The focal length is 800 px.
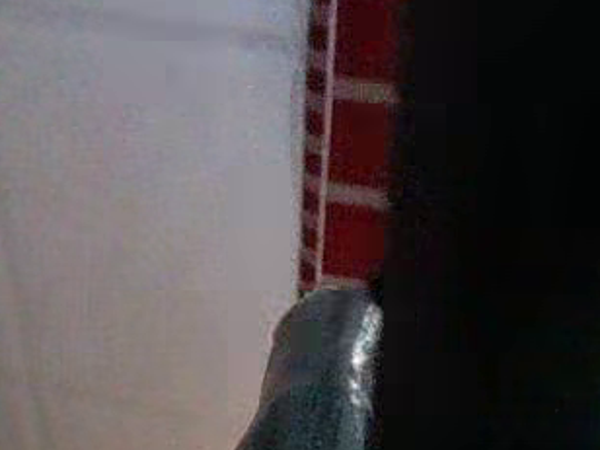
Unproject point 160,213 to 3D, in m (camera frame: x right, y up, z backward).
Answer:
(-0.073, 0.005, -0.431)

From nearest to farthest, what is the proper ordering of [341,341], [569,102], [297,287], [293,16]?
[569,102] → [341,341] → [293,16] → [297,287]

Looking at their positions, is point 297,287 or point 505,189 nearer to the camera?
point 505,189

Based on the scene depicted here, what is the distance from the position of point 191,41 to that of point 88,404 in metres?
0.25

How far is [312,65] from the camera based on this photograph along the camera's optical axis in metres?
0.37

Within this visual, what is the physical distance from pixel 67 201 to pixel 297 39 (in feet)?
0.54

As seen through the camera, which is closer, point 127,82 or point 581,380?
point 581,380

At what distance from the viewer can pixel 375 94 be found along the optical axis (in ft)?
1.20

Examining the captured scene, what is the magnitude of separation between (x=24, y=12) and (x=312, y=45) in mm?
144

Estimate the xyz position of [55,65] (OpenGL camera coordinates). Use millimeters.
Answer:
(-119, 77, -411)

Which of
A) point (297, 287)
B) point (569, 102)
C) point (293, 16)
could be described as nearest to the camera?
point (569, 102)

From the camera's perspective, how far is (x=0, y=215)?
46.4cm

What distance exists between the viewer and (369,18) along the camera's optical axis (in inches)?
13.88

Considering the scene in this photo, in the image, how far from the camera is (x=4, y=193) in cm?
45.7

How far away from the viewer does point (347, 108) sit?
0.37m

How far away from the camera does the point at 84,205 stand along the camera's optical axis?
17.47 inches

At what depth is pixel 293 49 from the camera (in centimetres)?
37.0

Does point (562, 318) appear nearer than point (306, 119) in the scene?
Yes

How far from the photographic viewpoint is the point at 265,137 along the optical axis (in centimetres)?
39.2

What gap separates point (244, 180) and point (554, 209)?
0.36 meters

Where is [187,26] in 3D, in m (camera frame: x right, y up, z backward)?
(-0.050, 0.090, -0.381)

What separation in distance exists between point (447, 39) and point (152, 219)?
39.4 cm

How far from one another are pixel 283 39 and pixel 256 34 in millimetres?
13
